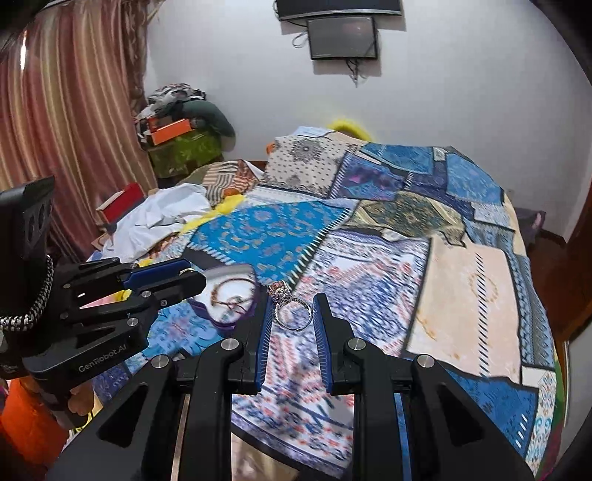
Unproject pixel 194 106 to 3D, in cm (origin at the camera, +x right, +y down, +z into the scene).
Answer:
(-66.9, -98.1, 130.5)

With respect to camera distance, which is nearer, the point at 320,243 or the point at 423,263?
the point at 423,263

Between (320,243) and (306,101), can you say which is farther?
(306,101)

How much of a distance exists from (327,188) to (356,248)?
30.5 centimetres

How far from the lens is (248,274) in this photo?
30.8cm

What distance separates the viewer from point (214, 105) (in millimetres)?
1389

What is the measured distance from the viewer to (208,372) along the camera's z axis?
63 mm

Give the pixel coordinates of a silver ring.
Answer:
(292,315)

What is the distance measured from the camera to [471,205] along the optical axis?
45.9cm

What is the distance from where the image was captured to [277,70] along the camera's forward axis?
119.8 centimetres

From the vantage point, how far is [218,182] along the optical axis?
3.537 ft

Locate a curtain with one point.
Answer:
(63, 122)

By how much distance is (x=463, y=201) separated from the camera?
0.47 metres

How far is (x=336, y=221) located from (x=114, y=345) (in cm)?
40.6

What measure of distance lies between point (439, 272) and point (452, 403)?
0.25 m

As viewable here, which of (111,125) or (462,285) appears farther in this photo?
(111,125)

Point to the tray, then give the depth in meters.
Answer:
[231,300], 0.276 meters

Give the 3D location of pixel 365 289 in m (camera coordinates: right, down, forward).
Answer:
(0.085, 0.049, 0.240)

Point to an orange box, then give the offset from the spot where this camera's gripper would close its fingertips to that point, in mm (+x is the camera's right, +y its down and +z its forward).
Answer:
(168, 134), offset (-813, -785, 1140)

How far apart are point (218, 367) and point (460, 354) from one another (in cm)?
23.3

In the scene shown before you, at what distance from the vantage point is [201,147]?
4.984ft
